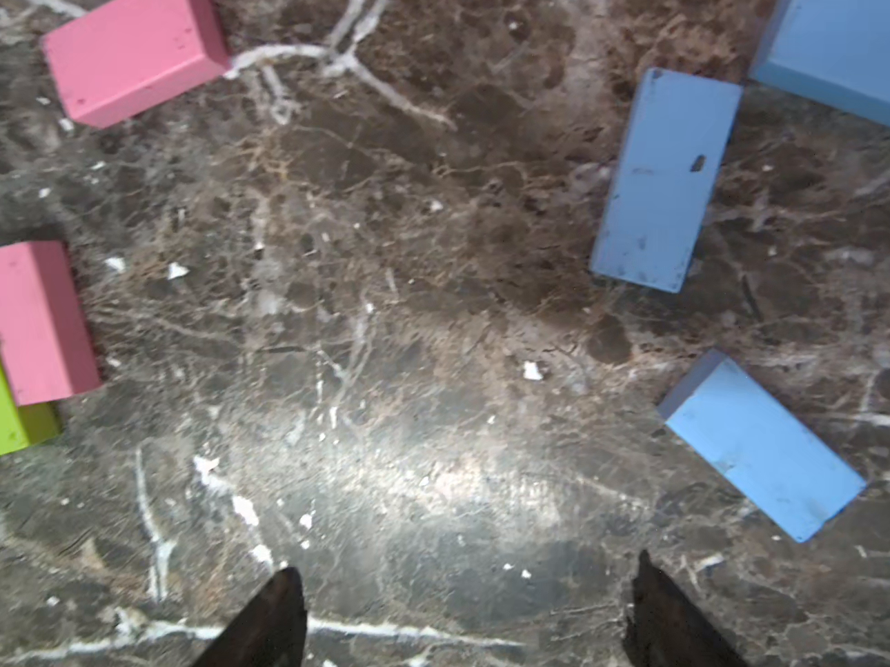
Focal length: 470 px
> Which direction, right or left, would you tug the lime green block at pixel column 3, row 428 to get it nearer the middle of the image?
right
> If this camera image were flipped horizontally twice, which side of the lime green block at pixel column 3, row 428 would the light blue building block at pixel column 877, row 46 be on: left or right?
right
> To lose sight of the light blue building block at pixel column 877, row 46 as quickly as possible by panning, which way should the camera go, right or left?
left
